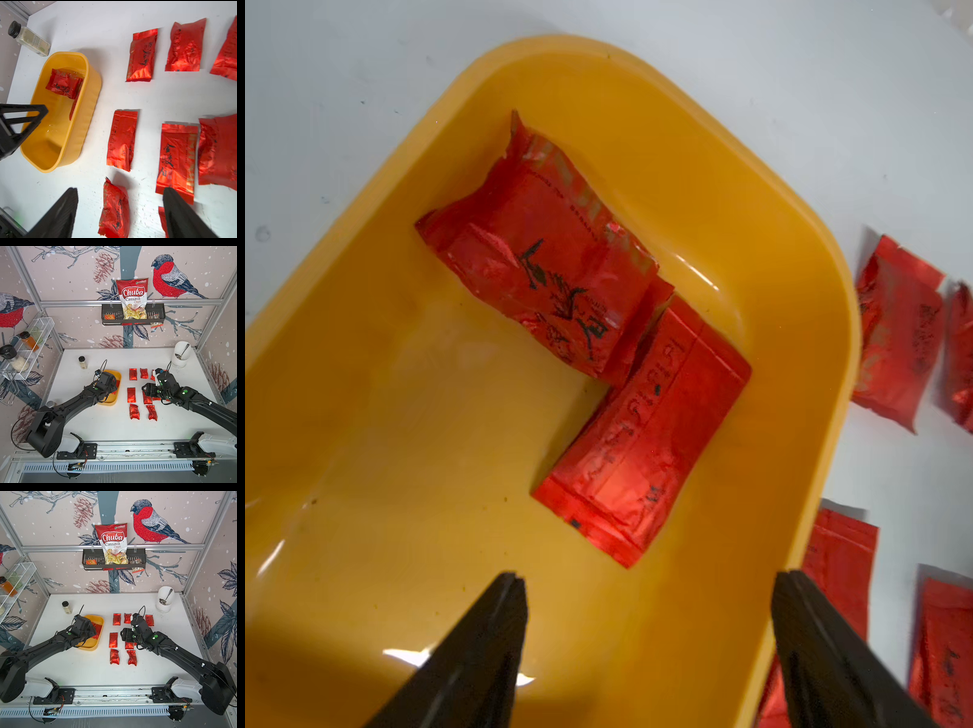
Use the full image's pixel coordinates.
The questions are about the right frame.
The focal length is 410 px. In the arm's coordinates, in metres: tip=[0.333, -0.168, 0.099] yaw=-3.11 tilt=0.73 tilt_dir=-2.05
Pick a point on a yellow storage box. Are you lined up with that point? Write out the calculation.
Yellow storage box: pixel (329, 440)
Spot straight below the gripper: (576, 518)
Offset right in the picture ≈ -0.087 m
Offset up in the picture ≈ 0.031 m
Picture right, in the arm's axes = (cos(yaw), sin(yaw)) = (cos(-3.11), sin(-3.11)) = (-1.000, -0.032)
Picture up, in the arm's axes = (-sin(yaw), cos(yaw)) = (0.032, -1.000)
Move = offset right · picture right + offset up · picture up = -0.087 · (-1.000, -0.032) + 0.031 · (0.032, -1.000) = (0.088, -0.028) m
New position = tip + move = (0.333, -0.168) + (0.088, -0.028) = (0.421, -0.196) m
Distance to move = √(0.088² + (-0.028)²) = 0.092 m
Lined up (within 0.02 m)? 0.092 ≥ 0.02, so no
